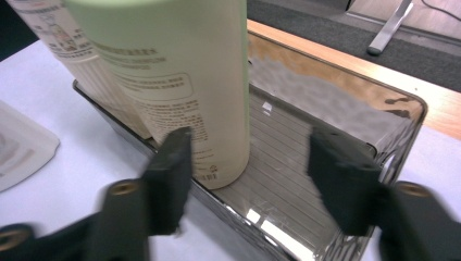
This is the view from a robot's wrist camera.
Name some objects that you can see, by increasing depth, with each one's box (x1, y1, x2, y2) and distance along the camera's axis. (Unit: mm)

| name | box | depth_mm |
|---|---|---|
| white bottle | [8, 0, 150, 138] | 142 |
| white plastic object | [0, 100, 60, 191] | 233 |

